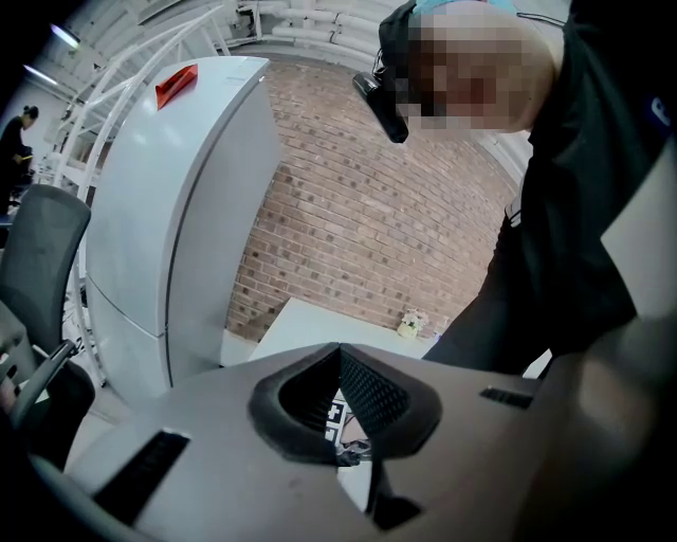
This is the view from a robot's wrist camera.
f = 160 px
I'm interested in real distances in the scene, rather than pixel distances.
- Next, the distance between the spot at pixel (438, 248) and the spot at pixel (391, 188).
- 524 mm
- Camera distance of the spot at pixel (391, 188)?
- 919 mm
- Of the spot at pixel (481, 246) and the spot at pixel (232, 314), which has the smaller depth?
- the spot at pixel (232, 314)
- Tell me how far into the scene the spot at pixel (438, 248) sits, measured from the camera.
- 1015 mm
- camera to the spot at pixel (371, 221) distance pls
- 930 mm
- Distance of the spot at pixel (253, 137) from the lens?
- 429 mm
